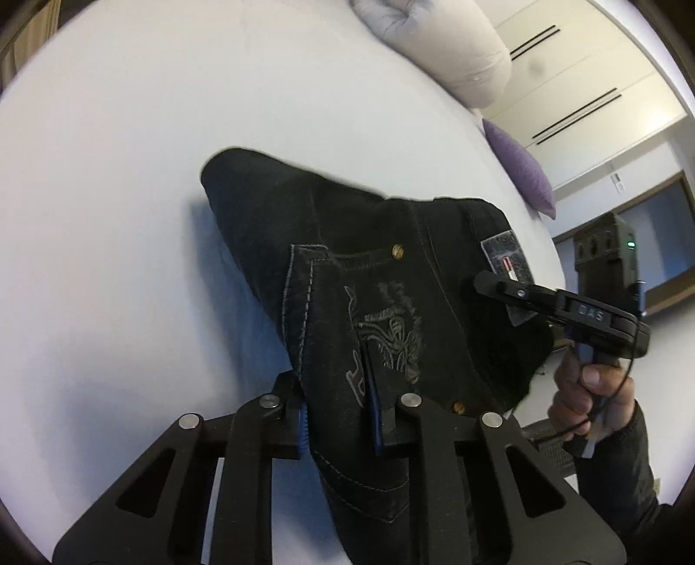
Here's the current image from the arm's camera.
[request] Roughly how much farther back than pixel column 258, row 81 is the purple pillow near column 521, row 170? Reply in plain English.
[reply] Looks like 0.475 metres.
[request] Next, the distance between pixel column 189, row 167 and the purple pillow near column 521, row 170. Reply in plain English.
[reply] It comes to 0.976 metres.
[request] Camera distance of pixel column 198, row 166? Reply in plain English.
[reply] 0.165 metres or so.
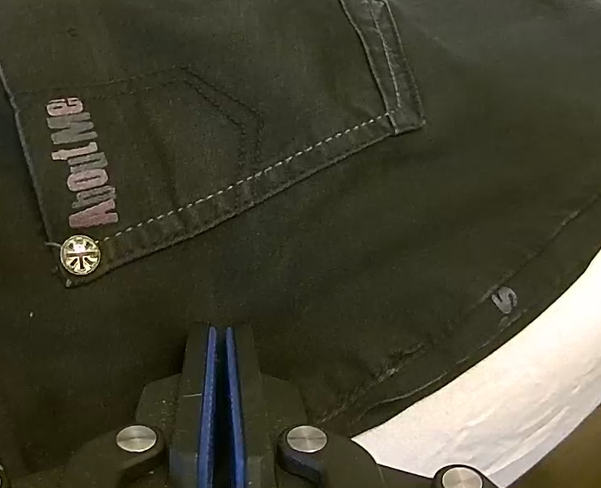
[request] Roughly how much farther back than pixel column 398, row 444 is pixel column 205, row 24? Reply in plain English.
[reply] Looks like 0.025 metres.
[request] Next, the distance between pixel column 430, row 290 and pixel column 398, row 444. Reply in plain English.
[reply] It comes to 0.049 metres.
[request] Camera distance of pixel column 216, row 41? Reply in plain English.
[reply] 0.163 metres or so.
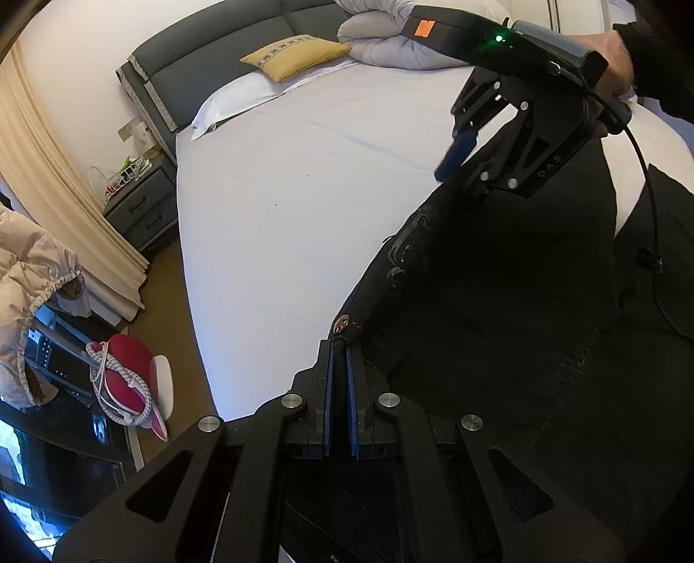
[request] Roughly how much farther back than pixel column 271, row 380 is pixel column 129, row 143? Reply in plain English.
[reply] Looks like 0.845 metres.
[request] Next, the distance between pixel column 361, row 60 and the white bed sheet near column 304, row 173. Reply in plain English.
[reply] It comes to 1.004 metres.
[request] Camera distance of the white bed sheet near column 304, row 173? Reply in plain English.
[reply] 0.411 metres or so.
